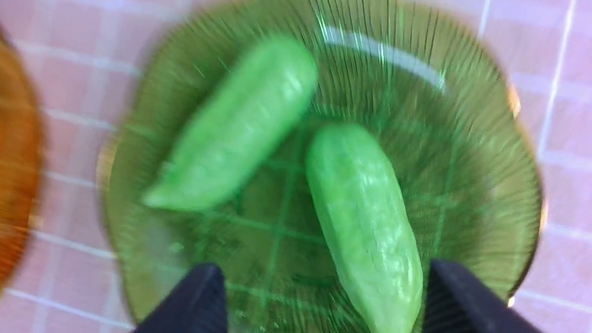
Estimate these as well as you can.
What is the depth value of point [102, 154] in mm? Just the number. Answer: 336
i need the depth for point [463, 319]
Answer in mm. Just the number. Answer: 94
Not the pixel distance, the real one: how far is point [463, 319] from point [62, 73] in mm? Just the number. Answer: 301
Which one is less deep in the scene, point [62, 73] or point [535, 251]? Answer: point [535, 251]
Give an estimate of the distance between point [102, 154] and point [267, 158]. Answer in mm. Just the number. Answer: 93
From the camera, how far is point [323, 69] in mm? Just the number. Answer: 311
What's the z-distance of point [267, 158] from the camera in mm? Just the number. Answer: 320
